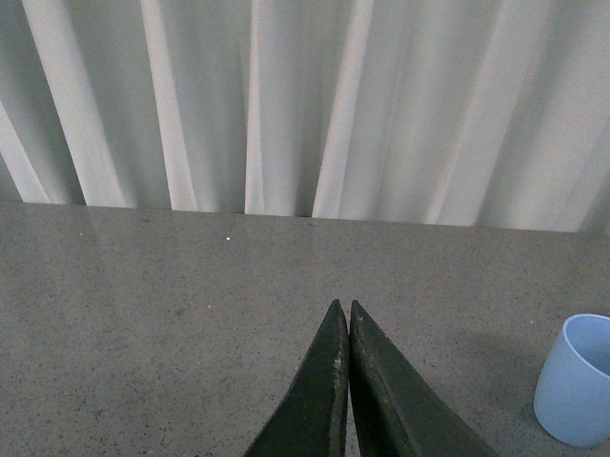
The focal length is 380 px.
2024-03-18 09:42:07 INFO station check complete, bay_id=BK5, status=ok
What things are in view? A pale blue cup, a grey surface, a light curtain and dark gripper jaws.
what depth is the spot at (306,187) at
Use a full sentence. The spot at (306,187) sits 657 millimetres from the camera.
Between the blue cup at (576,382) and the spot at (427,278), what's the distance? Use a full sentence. Measured point to point, the blue cup at (576,382) and the spot at (427,278) are 243 millimetres apart.
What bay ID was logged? The logged bay ID is BK5.
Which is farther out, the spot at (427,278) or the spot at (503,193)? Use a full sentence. Seen from the camera, of the spot at (427,278) and the spot at (503,193) the further one is the spot at (503,193).
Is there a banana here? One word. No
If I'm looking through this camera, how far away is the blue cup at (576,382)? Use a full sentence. The blue cup at (576,382) is at a depth of 303 millimetres.
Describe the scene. A dark, pointed gripper reaches in from the bottom over a mostly bare grey speckled surface. A pale blue cup sits at the right edge, partly cut off. A light grey curtain hangs across the back.
